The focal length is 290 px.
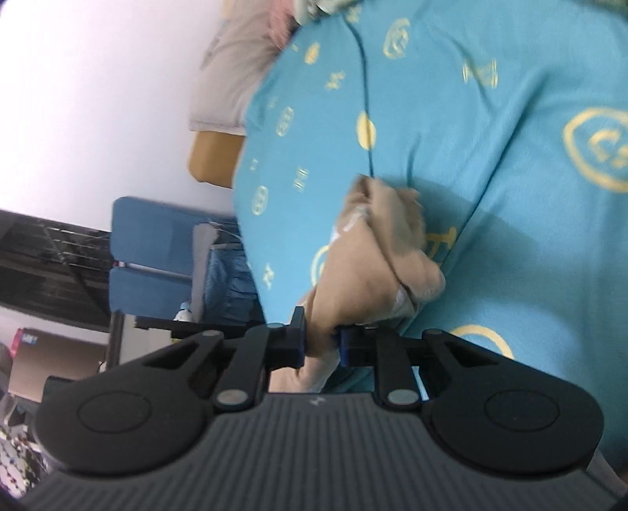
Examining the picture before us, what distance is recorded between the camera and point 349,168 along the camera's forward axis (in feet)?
1.280

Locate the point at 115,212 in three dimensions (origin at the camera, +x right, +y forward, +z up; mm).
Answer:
(-1003, 1184, 143)

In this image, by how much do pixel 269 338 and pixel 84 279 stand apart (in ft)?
6.545

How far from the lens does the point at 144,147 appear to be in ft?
3.636

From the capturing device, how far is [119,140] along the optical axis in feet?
3.426

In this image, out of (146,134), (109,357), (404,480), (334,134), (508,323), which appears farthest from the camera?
(146,134)

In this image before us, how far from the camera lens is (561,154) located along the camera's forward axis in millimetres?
147

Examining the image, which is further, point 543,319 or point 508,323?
point 508,323

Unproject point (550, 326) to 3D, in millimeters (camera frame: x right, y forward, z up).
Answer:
(155, 142, -57)

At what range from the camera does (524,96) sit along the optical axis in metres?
0.168

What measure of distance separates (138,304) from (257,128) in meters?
1.251

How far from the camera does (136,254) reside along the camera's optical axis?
131.0 centimetres

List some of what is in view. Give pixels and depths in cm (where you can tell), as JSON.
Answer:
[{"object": "garment", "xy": [364, 271]}, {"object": "bedspread", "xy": [490, 165], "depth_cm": 20.1}]

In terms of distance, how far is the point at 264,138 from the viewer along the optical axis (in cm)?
79.3

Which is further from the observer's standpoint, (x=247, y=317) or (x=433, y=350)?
(x=247, y=317)

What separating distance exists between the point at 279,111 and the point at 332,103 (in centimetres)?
29.8

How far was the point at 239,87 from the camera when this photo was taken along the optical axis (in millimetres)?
897

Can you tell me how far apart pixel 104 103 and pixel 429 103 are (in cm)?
132.3
